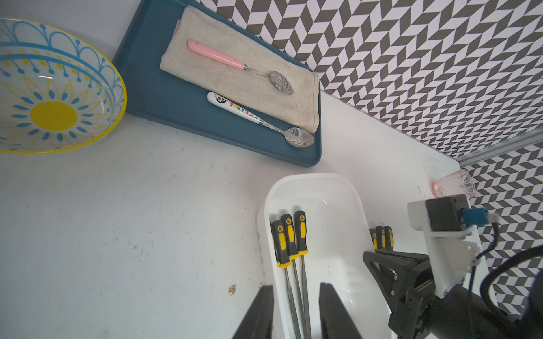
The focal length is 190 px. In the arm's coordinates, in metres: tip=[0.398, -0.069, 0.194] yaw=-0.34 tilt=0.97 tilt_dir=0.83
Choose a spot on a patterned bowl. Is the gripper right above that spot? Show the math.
Patterned bowl: pixel (58, 88)
Going straight down, the gripper lands at: (213, 272)
Gap right in the picture ≈ -0.197 m
Gap up in the picture ≈ 0.186 m
Picture right, in the arm's axes = (cos(yaw), sin(yaw)) = (cos(-0.34), sin(-0.34)) = (0.943, -0.333)
Picture up, in the arm's axes = (-sin(yaw), cos(yaw)) = (0.333, 0.943)
Move = gap right · picture right + gap up · picture up = -0.197 · (0.943, -0.333) + 0.186 · (0.333, 0.943) = (-0.124, 0.241) m
Goal = tip + move = (0.398, -0.069) + (-0.124, 0.241) = (0.274, 0.172) m
Length of the move = √((-0.124)² + 0.241²) = 0.271 m
Lined up (within 0.02 m)? 0.271 ≥ 0.02, so no
